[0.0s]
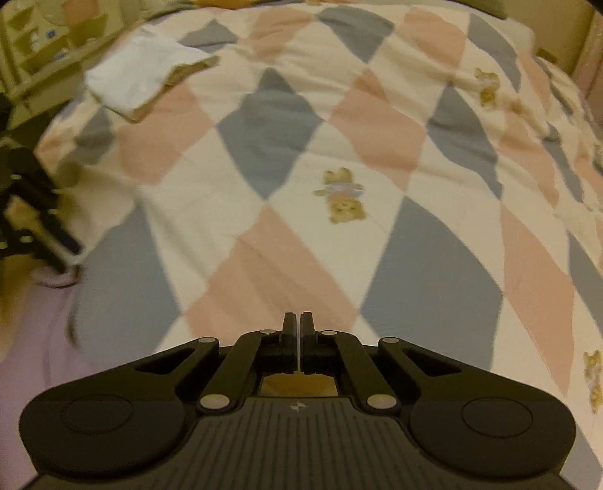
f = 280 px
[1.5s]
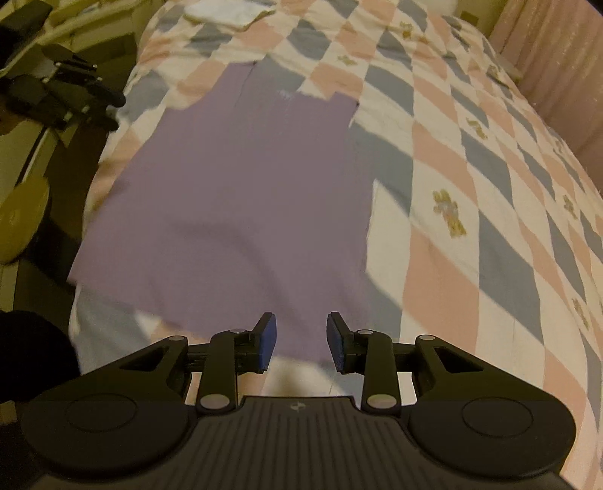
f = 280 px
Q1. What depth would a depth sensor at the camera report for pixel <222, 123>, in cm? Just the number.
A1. 40.9

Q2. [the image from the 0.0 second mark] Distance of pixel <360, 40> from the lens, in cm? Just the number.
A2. 35.1

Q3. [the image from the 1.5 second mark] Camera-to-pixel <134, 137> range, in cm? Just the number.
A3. 38.1

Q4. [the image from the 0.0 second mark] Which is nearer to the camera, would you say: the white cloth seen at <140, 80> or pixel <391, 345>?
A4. pixel <391, 345>

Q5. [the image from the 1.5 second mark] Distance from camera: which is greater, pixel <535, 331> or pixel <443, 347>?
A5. pixel <535, 331>

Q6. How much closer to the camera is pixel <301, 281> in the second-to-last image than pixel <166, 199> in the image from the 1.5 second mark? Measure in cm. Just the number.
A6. 11.4

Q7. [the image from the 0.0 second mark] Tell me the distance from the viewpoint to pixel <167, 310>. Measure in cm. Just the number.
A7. 20.0

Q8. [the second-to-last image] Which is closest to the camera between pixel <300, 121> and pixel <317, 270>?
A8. pixel <317, 270>

